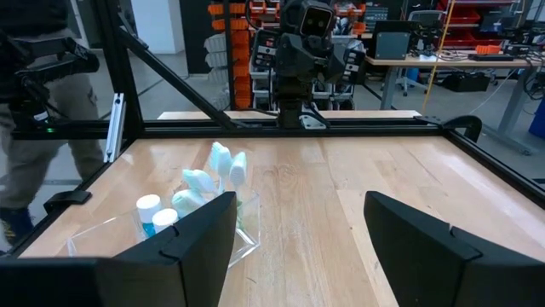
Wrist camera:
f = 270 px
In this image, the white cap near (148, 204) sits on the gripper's left.
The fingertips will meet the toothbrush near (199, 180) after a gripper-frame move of 6.7 cm to the left, 3.5 cm down and 9.2 cm forward.
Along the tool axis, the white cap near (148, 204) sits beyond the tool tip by 13.5 cm.
